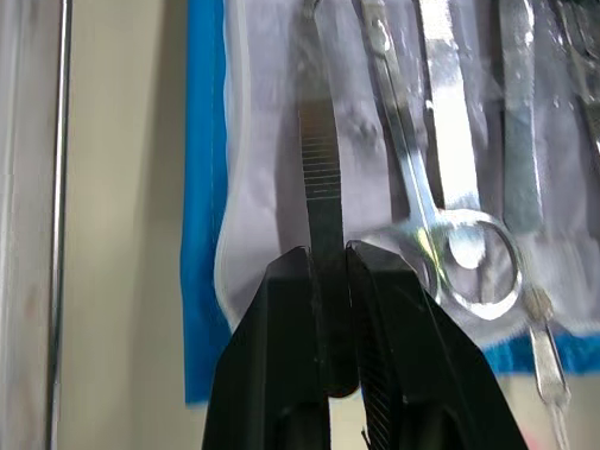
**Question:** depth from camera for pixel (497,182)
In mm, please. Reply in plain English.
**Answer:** Seen from the camera, pixel (497,182) lies at a depth of 126 mm.

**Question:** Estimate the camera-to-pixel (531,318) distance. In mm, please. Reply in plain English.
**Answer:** In this image, the depth of pixel (531,318) is roughly 119 mm.

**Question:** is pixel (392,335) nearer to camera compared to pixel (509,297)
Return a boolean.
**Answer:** true

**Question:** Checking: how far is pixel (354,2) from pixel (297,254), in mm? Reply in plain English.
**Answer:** The 3D distance between pixel (354,2) and pixel (297,254) comes to 80 mm.

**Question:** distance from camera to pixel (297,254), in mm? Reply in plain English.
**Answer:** From where the picture was taken, pixel (297,254) is about 92 mm away.

